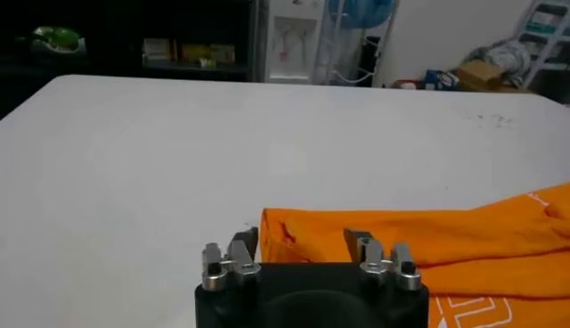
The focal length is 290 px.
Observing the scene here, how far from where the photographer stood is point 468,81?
7.052 ft

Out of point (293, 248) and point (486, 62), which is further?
point (486, 62)

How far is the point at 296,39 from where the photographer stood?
5.293ft

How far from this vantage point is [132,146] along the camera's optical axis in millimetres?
393

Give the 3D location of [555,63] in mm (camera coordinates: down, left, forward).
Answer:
(-781, -2033, 2202)

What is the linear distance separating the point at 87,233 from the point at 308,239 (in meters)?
0.209

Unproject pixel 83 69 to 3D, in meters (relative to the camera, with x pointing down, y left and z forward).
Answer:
(-0.439, 0.930, 1.316)

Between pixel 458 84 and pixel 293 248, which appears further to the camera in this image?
pixel 458 84

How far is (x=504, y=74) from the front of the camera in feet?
6.936

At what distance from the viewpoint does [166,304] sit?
22.7 cm

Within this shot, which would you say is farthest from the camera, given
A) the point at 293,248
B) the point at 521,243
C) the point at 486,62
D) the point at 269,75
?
the point at 486,62

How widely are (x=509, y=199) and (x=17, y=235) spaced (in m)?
0.548

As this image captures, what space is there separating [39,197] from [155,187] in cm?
11.2

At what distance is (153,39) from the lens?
1655 millimetres

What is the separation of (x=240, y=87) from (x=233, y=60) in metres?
1.313

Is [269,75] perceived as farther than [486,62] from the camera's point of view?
No

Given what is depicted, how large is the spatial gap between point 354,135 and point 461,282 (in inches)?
11.11

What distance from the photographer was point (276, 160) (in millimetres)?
406

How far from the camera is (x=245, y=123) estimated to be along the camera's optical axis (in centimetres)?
48.3

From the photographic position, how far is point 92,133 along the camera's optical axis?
40.8 cm

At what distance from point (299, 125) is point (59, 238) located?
0.356 m

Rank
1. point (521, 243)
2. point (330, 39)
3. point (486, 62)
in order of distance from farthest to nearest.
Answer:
point (486, 62), point (330, 39), point (521, 243)

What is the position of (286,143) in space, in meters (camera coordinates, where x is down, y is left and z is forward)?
(-0.036, 0.002, 0.447)
